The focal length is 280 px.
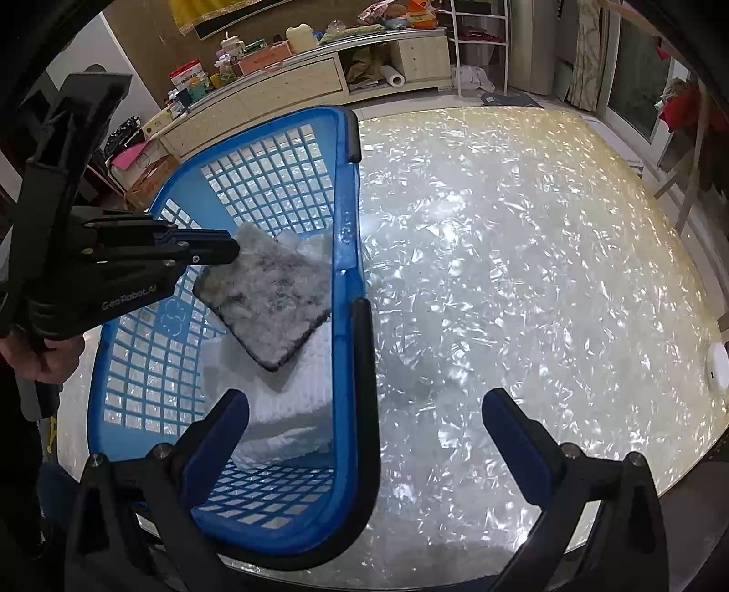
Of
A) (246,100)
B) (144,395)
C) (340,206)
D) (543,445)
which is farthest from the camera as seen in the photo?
(246,100)

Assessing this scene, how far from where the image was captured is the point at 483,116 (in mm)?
342

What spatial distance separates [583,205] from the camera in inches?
9.40

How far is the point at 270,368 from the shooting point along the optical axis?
160mm

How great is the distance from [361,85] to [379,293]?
1567mm

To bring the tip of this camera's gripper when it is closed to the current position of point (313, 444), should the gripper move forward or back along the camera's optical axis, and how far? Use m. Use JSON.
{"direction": "forward", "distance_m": 0.030}

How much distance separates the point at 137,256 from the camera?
103mm

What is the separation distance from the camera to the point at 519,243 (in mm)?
236

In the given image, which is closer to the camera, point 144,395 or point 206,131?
point 144,395

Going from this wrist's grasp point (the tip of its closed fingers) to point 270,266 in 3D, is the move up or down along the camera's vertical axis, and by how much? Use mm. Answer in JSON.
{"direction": "up", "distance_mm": 68}

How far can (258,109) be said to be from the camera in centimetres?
116.0

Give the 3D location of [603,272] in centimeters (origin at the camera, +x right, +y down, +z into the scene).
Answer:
(24.1, -3.8, 20.3)

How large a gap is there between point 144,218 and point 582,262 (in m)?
0.377

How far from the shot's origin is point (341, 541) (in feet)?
0.201

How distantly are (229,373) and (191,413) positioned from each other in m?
0.059

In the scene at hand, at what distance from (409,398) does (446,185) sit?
0.234 meters

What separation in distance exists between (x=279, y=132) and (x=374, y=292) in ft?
0.531

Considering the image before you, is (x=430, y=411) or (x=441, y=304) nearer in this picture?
(x=430, y=411)

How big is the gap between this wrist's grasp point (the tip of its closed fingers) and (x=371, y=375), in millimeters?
50

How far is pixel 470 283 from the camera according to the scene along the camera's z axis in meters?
0.230

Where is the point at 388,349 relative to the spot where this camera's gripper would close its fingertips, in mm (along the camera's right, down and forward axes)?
(17, -5, 92)

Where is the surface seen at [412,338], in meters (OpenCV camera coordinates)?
(0.037, 0.022, 0.221)

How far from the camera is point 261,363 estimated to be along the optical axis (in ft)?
0.525

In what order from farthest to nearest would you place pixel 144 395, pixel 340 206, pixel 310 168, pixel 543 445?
pixel 310 168 > pixel 144 395 > pixel 340 206 > pixel 543 445

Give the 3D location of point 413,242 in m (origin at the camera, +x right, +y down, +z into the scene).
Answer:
(0.047, -0.066, 0.261)

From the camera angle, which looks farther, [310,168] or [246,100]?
[246,100]

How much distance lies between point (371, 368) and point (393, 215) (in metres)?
0.231
